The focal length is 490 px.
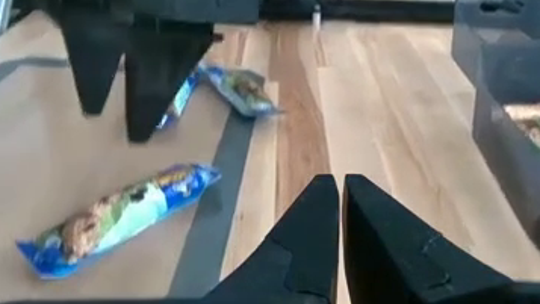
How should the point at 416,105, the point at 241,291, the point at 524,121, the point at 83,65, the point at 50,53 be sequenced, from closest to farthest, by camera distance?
the point at 241,291 < the point at 83,65 < the point at 524,121 < the point at 416,105 < the point at 50,53

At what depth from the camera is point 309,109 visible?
1.596 ft

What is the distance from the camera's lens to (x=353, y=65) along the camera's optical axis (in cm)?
58.5

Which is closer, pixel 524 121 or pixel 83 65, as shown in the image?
pixel 83 65

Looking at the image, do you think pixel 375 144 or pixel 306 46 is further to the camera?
pixel 306 46

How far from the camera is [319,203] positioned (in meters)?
0.088

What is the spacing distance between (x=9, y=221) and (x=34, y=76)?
251 mm

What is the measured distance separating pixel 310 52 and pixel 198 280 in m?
0.388

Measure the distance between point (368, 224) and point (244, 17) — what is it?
183 mm

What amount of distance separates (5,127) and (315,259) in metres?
0.448

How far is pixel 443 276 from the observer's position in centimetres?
6.3

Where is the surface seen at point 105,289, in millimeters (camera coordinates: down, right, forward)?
(78, -93, 292)

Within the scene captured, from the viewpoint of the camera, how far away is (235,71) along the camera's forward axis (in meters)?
0.513

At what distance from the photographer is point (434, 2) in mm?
764

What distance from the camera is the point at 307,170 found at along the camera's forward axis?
0.396m

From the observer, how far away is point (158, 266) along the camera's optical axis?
30.8 cm

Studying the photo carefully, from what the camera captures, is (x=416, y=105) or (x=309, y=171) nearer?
(x=309, y=171)

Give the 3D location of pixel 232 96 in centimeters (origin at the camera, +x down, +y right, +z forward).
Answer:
(-5.5, -3.6, 47.8)

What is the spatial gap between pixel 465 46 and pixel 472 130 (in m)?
0.168

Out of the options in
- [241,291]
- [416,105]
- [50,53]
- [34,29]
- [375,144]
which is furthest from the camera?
[34,29]

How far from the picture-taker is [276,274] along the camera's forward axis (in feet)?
0.213

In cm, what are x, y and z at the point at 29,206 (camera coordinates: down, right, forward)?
(3.7, -16.7, 35.4)

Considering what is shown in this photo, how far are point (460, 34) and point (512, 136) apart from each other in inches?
10.72
